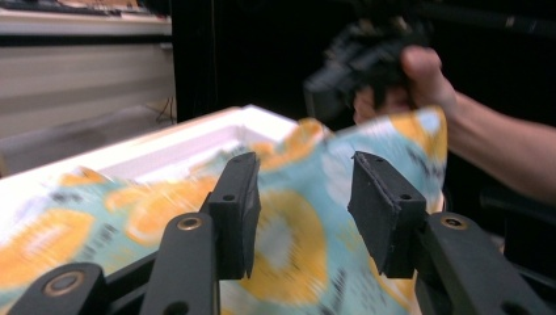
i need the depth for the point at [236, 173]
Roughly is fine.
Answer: 9 cm
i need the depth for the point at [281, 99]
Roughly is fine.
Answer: 161 cm
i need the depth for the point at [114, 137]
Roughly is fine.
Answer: 183 cm
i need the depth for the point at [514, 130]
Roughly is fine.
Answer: 32 cm
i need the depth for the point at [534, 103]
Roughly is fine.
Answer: 97 cm
